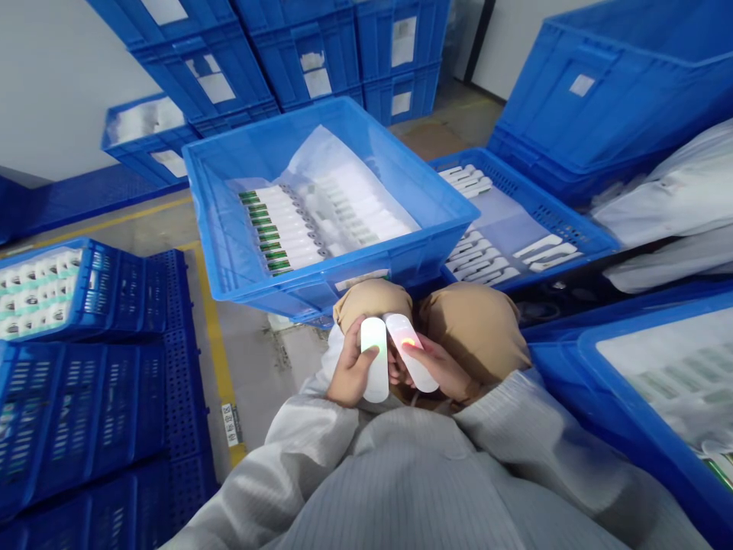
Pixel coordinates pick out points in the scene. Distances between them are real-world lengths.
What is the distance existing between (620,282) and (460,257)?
1.384 feet

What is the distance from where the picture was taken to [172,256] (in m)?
1.087

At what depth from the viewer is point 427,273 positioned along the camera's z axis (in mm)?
589

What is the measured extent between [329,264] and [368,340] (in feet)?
0.504

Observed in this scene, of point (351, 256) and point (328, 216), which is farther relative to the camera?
point (328, 216)

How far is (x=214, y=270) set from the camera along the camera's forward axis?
13.63 inches

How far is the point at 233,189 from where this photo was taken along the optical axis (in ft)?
2.138

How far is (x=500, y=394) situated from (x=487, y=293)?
19.1 centimetres

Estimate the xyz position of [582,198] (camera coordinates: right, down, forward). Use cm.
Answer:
(84.8, -40.1, 98.8)

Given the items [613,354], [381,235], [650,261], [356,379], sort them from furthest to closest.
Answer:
[650,261], [381,235], [613,354], [356,379]

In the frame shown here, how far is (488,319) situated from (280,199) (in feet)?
1.986

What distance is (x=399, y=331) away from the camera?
350 millimetres

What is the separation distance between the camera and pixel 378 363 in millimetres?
328

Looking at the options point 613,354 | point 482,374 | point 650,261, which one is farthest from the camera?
point 650,261

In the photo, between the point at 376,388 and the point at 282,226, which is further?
the point at 282,226

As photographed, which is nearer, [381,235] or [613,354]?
[613,354]

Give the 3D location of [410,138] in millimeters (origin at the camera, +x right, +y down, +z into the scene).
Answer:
(239, -1003, 1338)

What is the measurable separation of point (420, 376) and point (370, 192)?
554 mm

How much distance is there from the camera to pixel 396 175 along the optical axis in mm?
520

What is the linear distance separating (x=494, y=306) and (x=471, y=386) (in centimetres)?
16.0

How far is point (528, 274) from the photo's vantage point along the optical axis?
2.177 feet

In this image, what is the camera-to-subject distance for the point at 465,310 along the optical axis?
39.7 cm

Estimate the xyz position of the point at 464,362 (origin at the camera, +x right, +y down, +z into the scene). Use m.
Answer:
(0.141, 0.169, 0.354)
